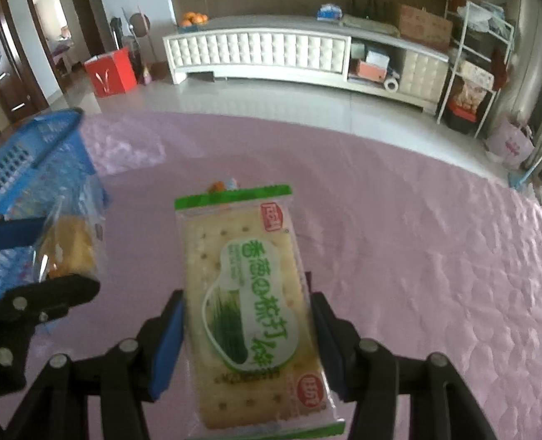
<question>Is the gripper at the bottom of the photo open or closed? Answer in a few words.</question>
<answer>Closed on a packet</answer>
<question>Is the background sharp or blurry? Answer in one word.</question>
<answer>Blurry</answer>
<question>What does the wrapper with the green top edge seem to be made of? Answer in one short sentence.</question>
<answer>It seems to be made of clear plastic film.</answer>
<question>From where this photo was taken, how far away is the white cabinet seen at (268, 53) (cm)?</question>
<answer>124.1 centimeters</answer>
